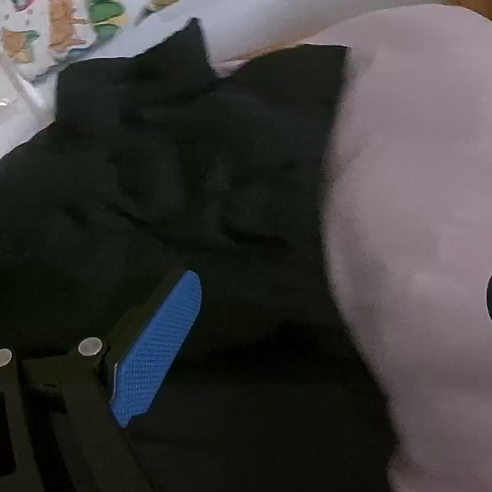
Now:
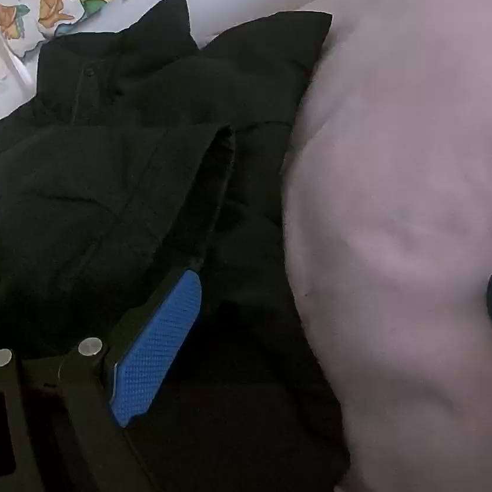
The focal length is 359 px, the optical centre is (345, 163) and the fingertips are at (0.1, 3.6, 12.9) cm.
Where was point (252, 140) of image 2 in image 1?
[289, 174]
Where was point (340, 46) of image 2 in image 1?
[360, 80]
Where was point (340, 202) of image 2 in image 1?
[370, 225]
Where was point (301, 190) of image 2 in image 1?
[337, 217]
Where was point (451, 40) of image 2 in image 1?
[462, 78]
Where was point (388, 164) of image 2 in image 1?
[412, 193]
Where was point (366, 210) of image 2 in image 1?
[392, 231]
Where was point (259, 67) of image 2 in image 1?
[288, 103]
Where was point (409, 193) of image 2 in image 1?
[429, 217]
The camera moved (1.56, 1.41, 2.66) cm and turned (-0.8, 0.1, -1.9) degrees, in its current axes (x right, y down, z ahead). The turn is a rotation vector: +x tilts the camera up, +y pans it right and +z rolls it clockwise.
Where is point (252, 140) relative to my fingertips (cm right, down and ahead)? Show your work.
Same point in image 1: (289, 174)
Lens distortion: small
With the camera's turn undone = (289, 174) rotated by (0.8, -0.1, 1.9) degrees = (288, 167)
Parallax in x = 288 - 252 = 36 px
Pixels from centre = 288 - 345 = -57 px
Depth = (focal length · move right - pixels from centre · move ahead) / parallax = (359 · 1.56 - (-57) · 2.66) / 36 = (560.04 - (-151.62)) / 36 = 711.66 / 36 = 19.8 cm
Right of the camera ≈ -5.3 cm
Down from the camera ≈ -1.3 cm
From the fingertips = (right, down, depth) - fingertips = (-5.3, -1.3, 19.8) - (0.1, 3.6, 12.9) = (-5.4, -4.9, 6.9) cm
If I closed now, would that point be between the fingertips? no
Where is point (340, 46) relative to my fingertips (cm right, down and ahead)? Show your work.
Same point in image 1: (360, 80)
Lens distortion: too large to triangulate
Depth ≈ 24.1 cm
Right of the camera ≈ -0.4 cm
Down from the camera ≈ -8.2 cm
From the fingertips = (right, down, depth) - fingertips = (-0.4, -8.2, 24.1) - (0.1, 3.6, 12.9) = (-0.5, -11.8, 11.2) cm
If I closed now, would that point be between the fingertips? no
